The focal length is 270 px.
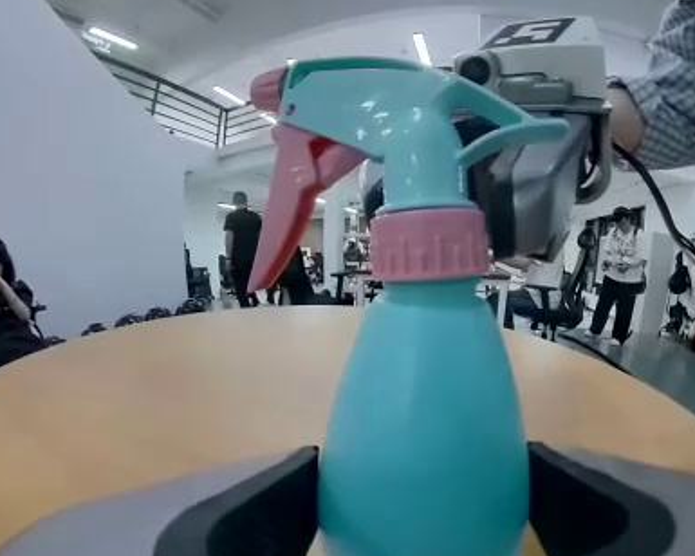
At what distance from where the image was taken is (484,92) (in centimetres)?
6.5

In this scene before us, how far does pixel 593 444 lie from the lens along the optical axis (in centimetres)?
12.2

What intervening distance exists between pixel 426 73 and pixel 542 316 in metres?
1.936

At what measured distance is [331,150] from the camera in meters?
0.093

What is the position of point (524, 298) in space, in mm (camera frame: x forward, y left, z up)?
(1643, -1232, -122)

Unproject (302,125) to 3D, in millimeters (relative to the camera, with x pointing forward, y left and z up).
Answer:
(91, 17, 52)

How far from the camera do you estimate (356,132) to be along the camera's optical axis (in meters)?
0.078

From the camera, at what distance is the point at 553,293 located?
1.440 meters

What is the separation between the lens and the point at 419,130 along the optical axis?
0.211 feet

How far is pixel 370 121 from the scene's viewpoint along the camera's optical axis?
0.246ft

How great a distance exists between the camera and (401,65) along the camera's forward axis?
0.079m

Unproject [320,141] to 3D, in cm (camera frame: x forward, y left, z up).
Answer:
(9.4, 1.1, 4.8)

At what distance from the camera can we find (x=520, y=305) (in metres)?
1.655
